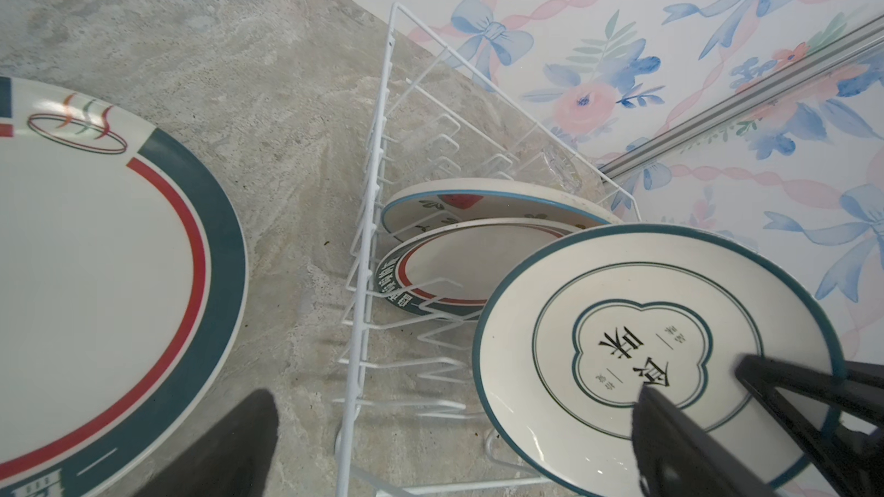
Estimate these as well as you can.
from the camera's view, the dish rack located at 451,128 is, relative to the plate located at 633,306, on the left.
Along the camera's depth axis, the plate located at 633,306 relative to the dish rack located at 451,128 is closer.
In this shot, the vertical image direction of the plate located at 633,306 with respect to the dish rack located at 451,128 is down.
